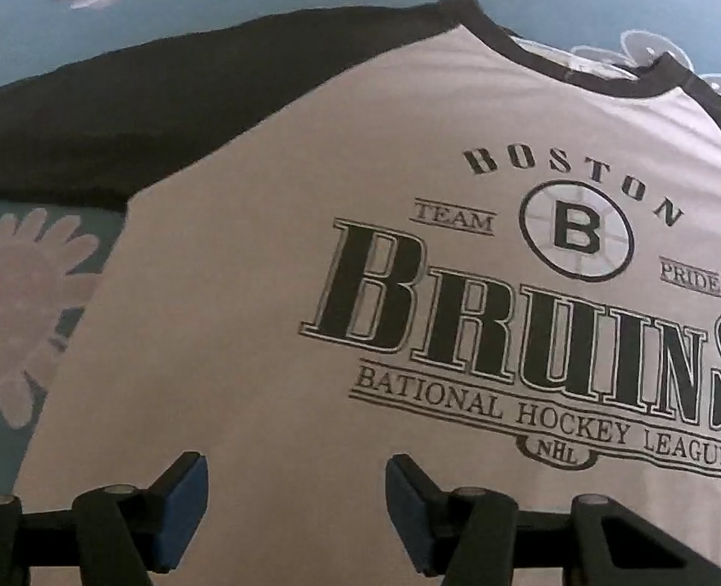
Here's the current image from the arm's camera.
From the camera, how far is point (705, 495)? 19.0 cm
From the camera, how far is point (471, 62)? 33.7 cm
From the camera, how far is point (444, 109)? 31.0 cm
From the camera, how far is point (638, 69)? 35.7 cm
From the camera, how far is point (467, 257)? 25.4 cm
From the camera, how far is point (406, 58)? 33.7 cm
